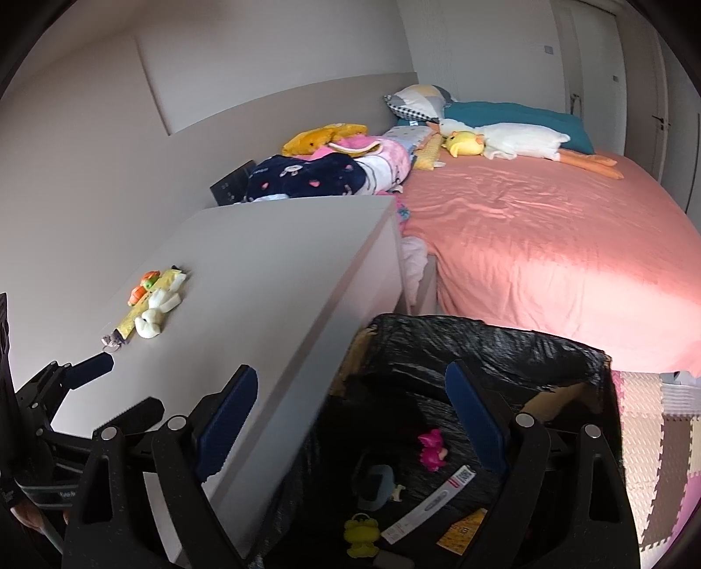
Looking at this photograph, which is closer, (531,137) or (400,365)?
(400,365)

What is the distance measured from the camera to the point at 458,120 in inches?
51.30

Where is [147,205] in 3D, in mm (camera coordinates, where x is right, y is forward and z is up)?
(-448, 439, 198)

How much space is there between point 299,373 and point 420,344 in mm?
163

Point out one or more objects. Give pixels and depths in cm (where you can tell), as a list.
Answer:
- pink bed (548,245): 60.7 cm
- pink toy (432,449): 34.4 cm
- black-lined bin (482,346): 28.3 cm
- yellow-green toy (362,534)

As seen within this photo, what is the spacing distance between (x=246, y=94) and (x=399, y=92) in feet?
4.284

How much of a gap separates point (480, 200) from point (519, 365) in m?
0.730

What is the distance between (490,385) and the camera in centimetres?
31.0

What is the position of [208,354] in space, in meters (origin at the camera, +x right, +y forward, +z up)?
(-0.140, 0.230, -0.058)

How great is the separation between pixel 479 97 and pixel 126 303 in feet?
9.586

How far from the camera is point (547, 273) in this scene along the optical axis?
597 mm

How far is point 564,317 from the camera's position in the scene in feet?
2.040

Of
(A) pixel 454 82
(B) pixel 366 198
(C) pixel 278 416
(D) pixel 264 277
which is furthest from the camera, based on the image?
(A) pixel 454 82

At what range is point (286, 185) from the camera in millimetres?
547

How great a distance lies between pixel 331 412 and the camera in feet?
0.884

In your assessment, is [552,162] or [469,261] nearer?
[469,261]

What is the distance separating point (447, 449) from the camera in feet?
1.138

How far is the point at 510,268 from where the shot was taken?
0.646m
